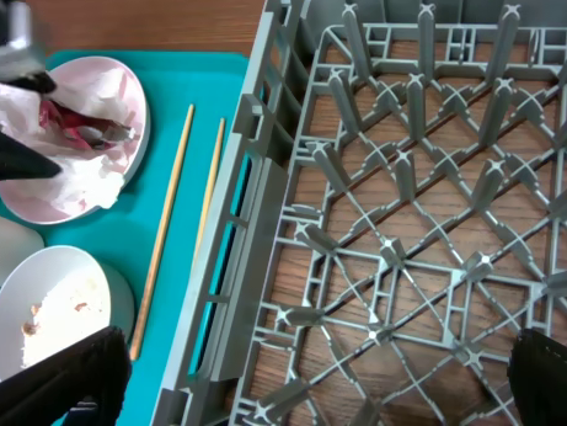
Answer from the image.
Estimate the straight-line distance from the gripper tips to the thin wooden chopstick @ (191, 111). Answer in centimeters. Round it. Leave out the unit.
35
